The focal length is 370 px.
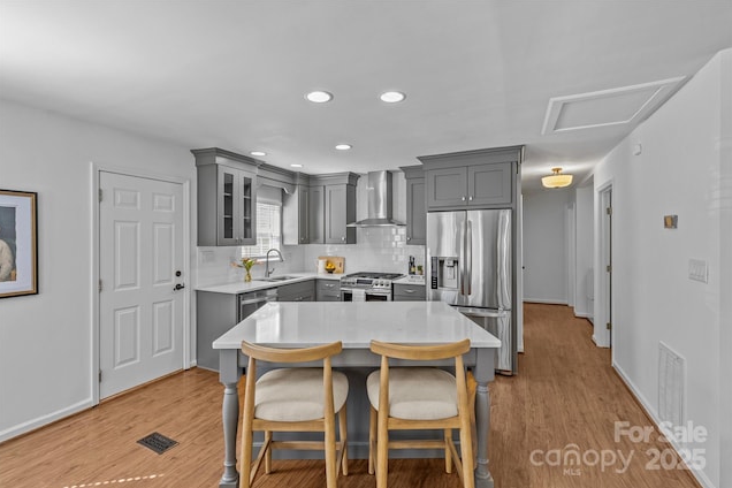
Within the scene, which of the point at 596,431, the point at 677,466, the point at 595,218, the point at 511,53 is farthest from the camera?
the point at 595,218

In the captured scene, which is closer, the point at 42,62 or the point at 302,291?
the point at 42,62

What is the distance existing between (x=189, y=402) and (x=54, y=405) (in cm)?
96

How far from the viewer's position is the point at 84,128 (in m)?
3.09

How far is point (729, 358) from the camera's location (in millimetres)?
1925

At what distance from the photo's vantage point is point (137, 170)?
11.5 ft

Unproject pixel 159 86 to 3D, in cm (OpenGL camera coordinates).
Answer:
(-135, 102, -240)

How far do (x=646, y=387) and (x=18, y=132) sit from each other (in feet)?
17.2

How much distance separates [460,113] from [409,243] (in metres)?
2.28

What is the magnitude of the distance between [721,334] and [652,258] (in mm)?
1049

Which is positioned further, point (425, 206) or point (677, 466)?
point (425, 206)

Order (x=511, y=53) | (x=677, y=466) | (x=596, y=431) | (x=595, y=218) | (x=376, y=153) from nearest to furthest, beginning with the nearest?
(x=511, y=53) < (x=677, y=466) < (x=596, y=431) < (x=376, y=153) < (x=595, y=218)

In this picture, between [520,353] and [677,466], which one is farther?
[520,353]

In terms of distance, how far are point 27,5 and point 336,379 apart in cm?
223

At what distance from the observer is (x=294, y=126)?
3205 millimetres

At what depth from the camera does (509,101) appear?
2640 mm

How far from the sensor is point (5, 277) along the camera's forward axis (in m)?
2.59

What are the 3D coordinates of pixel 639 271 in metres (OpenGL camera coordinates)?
(2.34, -0.23, -3.17)

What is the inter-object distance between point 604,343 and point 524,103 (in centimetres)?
372

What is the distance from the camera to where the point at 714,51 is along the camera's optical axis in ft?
6.34

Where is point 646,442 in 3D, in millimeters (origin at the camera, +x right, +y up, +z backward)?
(1981, -1404, -2622)

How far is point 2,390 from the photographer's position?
259 centimetres

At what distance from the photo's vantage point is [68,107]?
277 cm
